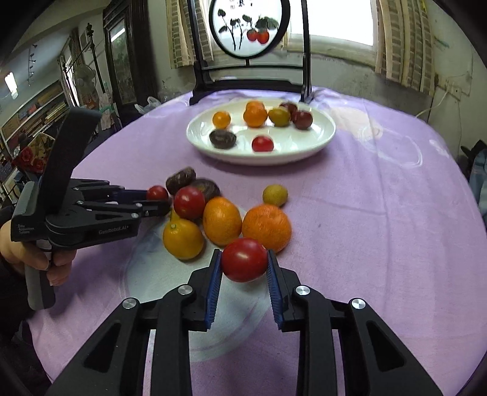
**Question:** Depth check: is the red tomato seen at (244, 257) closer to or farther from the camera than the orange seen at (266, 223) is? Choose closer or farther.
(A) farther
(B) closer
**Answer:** B

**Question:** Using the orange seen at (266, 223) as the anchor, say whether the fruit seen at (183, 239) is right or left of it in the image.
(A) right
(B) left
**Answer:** B

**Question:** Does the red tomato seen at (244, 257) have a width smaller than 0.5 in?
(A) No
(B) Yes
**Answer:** A

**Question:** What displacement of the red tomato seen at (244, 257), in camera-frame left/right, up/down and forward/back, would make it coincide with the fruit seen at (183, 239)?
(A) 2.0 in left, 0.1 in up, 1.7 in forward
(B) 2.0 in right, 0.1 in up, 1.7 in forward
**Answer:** A

